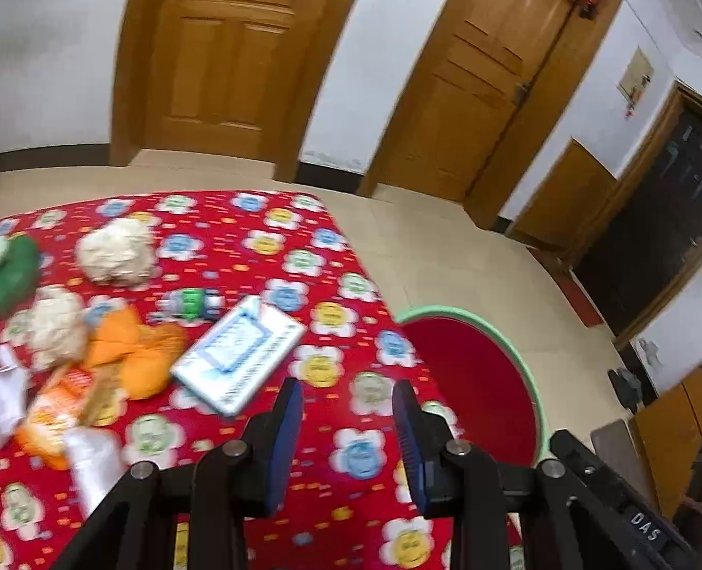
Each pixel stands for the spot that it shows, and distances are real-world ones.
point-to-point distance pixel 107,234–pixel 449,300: 1.284 m
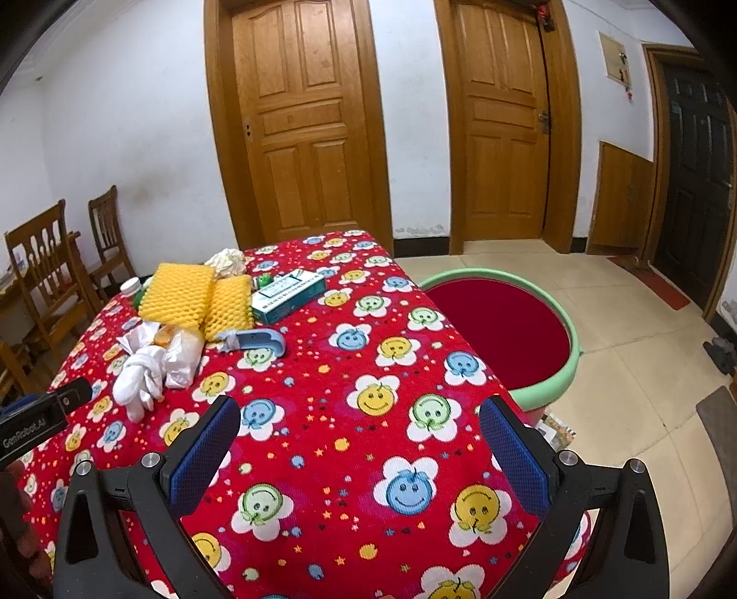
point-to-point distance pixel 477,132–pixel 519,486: 1.966 m
